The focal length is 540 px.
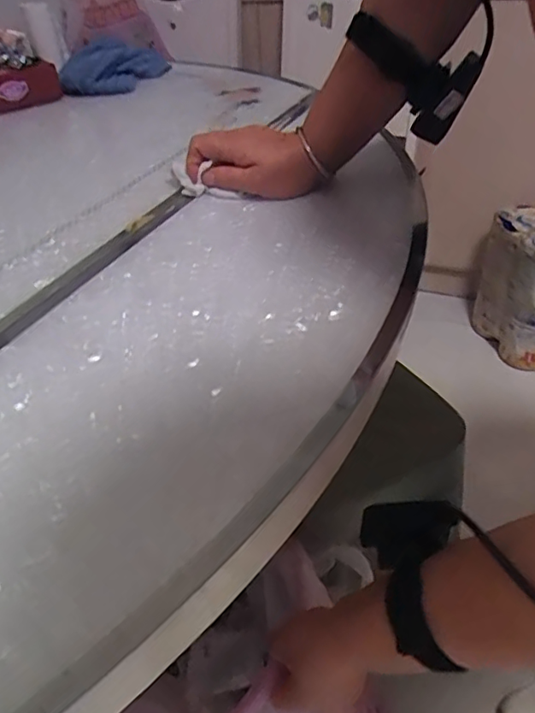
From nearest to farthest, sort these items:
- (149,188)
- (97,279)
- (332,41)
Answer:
(97,279) → (149,188) → (332,41)

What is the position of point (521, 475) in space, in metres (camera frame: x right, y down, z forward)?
(0.672, 0.315, 1.430)

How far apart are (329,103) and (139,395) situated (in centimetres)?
32.5

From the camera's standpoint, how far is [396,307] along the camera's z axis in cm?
36.3

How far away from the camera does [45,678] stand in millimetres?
199

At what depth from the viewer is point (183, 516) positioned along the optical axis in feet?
0.816

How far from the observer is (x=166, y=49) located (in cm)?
139.4

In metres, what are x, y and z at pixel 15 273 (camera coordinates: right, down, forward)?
(-0.200, -0.066, 0.431)

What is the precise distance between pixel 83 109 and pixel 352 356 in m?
0.706

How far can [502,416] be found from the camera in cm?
148.1

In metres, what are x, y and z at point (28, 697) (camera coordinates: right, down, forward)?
(-0.086, 0.122, 0.194)

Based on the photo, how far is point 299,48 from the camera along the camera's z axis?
4.443ft

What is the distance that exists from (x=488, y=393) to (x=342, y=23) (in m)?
1.030

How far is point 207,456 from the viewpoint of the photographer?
0.904 ft

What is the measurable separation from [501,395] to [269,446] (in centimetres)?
137.9

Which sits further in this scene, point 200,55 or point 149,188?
point 200,55

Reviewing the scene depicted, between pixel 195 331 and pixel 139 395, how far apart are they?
63mm

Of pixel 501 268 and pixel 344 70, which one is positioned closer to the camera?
pixel 344 70

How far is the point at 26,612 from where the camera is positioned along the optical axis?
8.61 inches

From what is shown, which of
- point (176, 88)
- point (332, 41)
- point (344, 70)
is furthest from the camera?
point (332, 41)

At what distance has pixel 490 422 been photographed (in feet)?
4.845

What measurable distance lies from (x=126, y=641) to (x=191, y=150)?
0.437 m

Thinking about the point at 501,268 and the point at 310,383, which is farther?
the point at 501,268
